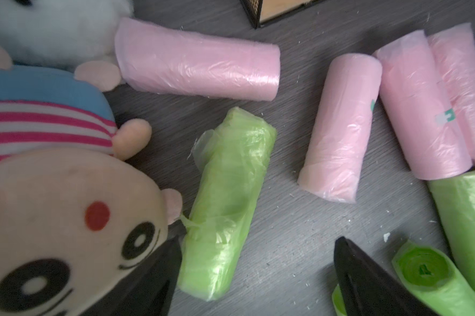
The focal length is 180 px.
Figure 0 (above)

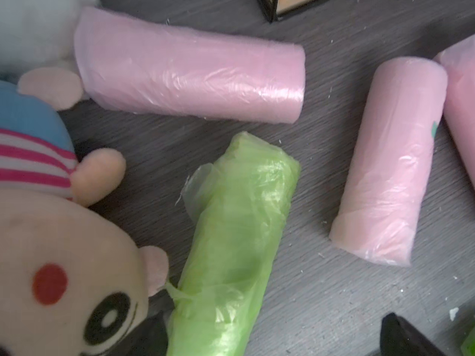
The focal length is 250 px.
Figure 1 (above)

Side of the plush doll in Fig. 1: left.
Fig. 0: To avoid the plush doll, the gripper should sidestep right.
